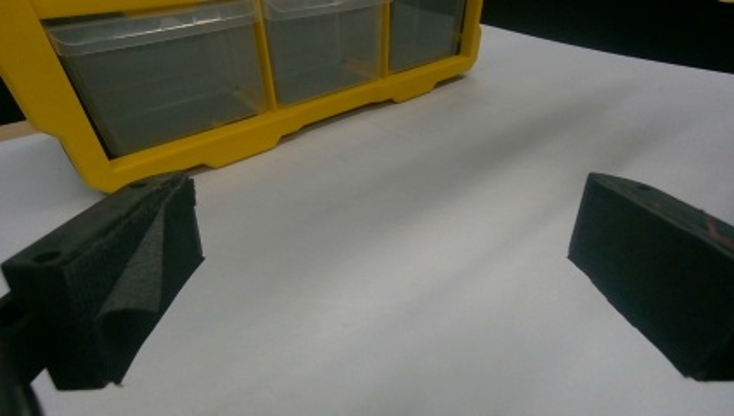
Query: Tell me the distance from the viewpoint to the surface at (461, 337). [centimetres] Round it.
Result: Approximately 17 centimetres.
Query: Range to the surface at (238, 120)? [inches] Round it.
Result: The depth is 11 inches.
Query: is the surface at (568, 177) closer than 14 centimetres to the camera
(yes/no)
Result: no
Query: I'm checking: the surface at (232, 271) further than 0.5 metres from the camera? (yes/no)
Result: no
